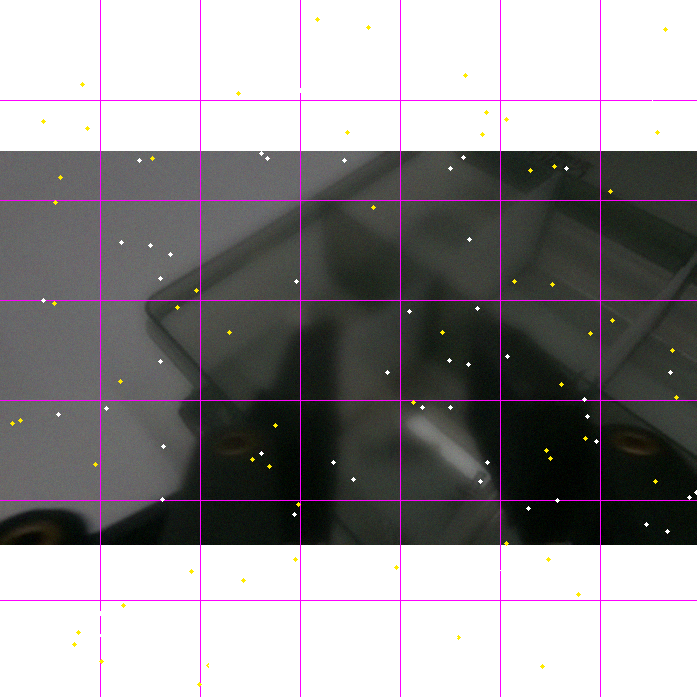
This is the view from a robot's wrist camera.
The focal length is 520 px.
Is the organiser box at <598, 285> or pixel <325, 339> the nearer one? pixel <325, 339>
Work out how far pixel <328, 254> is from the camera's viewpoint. 17.8 cm
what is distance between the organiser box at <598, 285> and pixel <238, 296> 12.8 cm
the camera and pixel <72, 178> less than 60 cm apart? yes
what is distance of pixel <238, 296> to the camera 16.0 cm
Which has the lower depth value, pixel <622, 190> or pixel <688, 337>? pixel <688, 337>
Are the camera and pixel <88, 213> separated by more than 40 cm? no
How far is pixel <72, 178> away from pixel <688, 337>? 26.6 cm
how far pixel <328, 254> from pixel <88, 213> 12.0 cm
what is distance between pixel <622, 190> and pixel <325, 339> 18.5 cm
